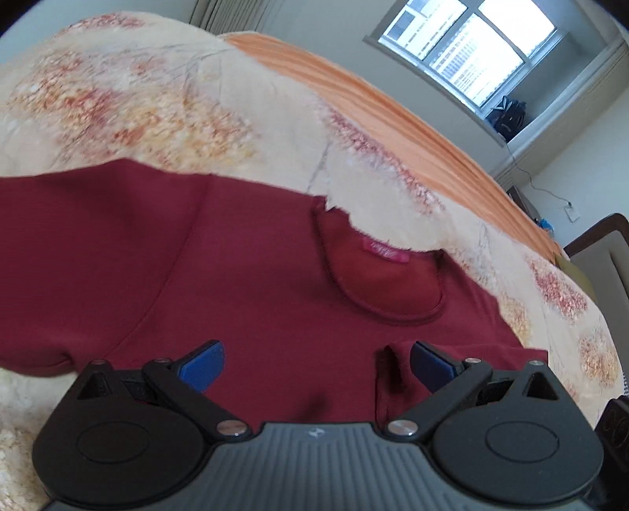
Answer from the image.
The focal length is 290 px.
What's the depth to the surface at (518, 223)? Depth: 1.091 metres.
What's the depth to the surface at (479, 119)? Depth: 1.985 metres.
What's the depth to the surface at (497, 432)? Depth: 0.051 metres.
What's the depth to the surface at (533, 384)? Depth: 0.076 metres.
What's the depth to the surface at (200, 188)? Depth: 0.210 metres.
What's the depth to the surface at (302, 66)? Depth: 0.802 metres.
